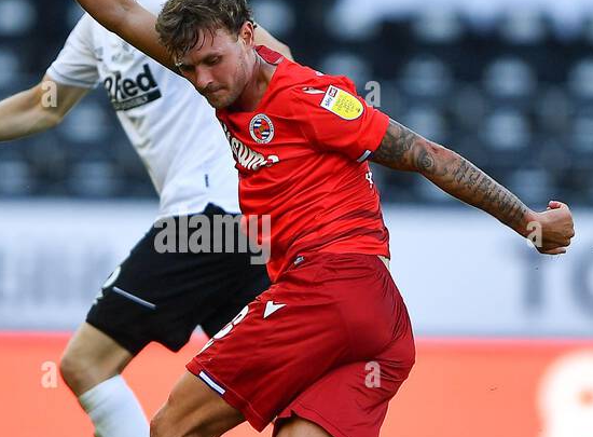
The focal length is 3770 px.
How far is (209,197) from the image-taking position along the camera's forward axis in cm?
1218

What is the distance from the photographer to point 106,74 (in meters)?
12.5

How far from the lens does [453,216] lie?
2492cm

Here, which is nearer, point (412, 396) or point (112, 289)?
point (112, 289)

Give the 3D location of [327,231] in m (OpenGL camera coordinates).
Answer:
(0.08, -0.03, -9.83)

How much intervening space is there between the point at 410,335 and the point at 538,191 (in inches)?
646

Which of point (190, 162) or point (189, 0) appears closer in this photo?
point (189, 0)

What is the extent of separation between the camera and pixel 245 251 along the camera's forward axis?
39.7 ft

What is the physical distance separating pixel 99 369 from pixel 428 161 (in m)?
2.82

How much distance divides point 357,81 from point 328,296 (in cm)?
1882

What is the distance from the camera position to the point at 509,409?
23.5 metres

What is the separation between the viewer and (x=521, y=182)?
87.2ft

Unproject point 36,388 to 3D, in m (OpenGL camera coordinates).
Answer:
(-1.61, -1.05, -23.24)

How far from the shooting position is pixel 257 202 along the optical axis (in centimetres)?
998

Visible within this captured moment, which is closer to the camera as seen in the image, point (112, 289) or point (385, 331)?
point (385, 331)

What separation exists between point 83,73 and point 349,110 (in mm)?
3226

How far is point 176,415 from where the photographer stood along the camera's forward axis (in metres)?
9.95

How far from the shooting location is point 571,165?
26749 mm

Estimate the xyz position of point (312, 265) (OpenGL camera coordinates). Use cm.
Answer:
(4, -12, -978)

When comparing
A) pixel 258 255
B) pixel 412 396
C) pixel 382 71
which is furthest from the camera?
pixel 382 71

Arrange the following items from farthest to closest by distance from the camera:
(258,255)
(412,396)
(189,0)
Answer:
(412,396)
(258,255)
(189,0)

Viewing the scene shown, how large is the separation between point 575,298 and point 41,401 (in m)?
3.74

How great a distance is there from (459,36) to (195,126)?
17.5 metres
